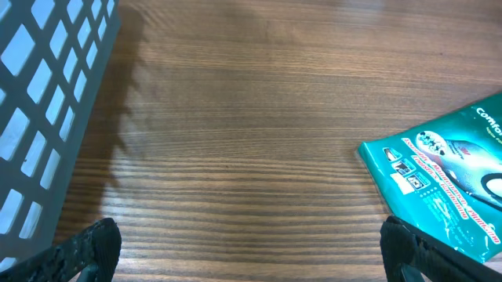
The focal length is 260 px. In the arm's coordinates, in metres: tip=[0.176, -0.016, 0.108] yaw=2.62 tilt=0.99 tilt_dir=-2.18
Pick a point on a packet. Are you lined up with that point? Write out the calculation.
Packet: pixel (434, 164)
Spot straight below the gripper: (230, 261)
Gap right in the picture: about 0.199 m
Gap up in the picture: about 0.090 m
Picture right, in the arm's axes = (cos(yaw), sin(yaw)) = (cos(2.62), sin(2.62)) = (-0.867, 0.498)
Picture up, in the arm's axes = (-sin(yaw), cos(yaw)) = (-0.498, -0.867)
Move = gap right * picture right + gap up * picture up = 0.199 * (-0.867, 0.498) + 0.090 * (-0.498, -0.867) = (-0.217, 0.021) m
Target = tip + move = (0.176, -0.016) + (-0.217, 0.021) = (-0.041, 0.005) m
Length of the move = sqrt((-0.217)^2 + 0.021^2) = 0.218 m
Lined up (within 0.02 m)? 0.218 >= 0.02, so no
